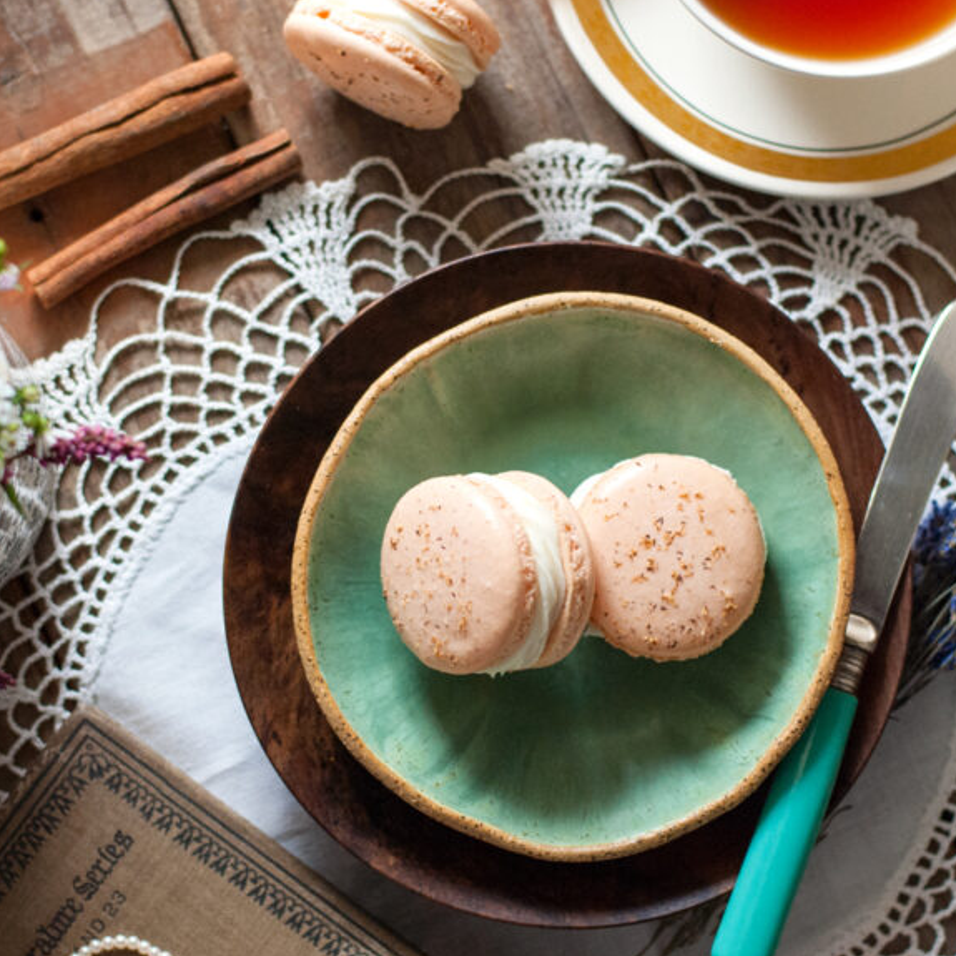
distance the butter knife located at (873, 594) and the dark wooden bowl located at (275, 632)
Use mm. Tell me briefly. ~151 millimetres
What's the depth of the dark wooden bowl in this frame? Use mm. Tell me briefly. Depth: 438 millimetres.
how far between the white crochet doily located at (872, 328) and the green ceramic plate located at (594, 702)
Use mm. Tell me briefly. The distance is about 132 millimetres.
